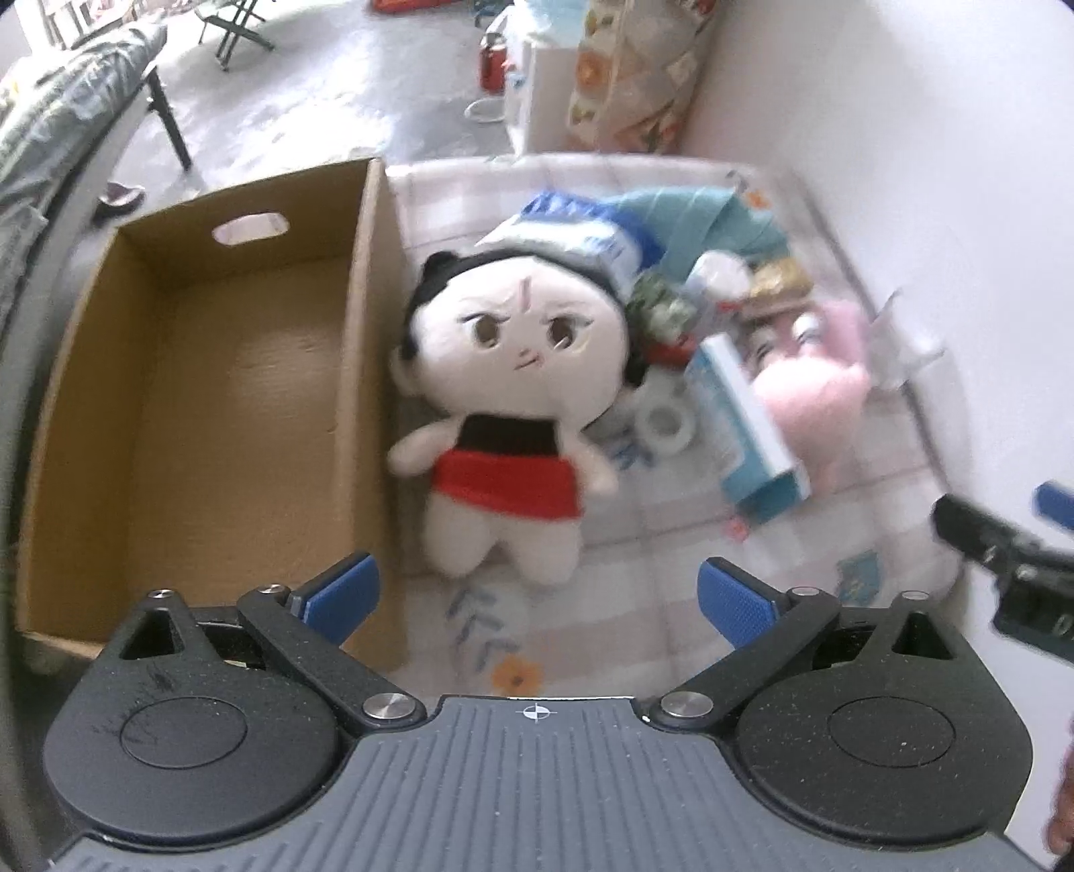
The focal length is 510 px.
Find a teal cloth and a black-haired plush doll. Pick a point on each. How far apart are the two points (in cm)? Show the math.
Teal cloth: pixel (691, 222), depth ≈ 40.3 cm
Black-haired plush doll: pixel (516, 340), depth ≈ 27.8 cm
Gap across the image ≈ 20.3 cm
Depth gap = 40.3 − 27.8 = 12.5 cm
Total distance = √(gap across the image² + depth gap²) = √(20.3² + 12.5²) = 23.8 cm
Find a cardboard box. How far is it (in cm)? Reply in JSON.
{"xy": [210, 446], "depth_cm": 35.1}
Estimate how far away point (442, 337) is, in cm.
28.5
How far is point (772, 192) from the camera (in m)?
0.496
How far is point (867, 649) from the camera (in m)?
0.065
